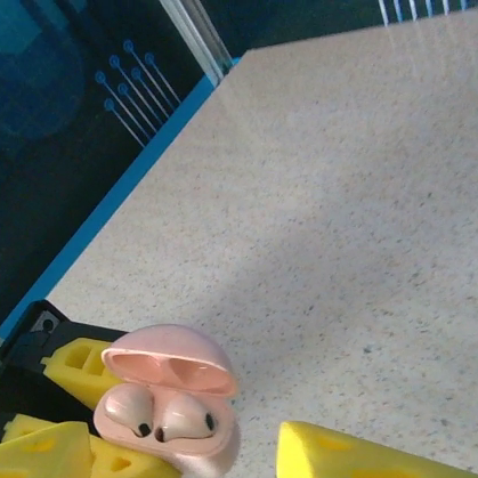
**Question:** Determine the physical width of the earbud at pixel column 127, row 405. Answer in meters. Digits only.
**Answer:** 0.015

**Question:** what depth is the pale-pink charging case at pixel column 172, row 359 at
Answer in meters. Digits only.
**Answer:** 0.142

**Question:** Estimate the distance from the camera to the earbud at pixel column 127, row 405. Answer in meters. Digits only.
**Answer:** 0.142

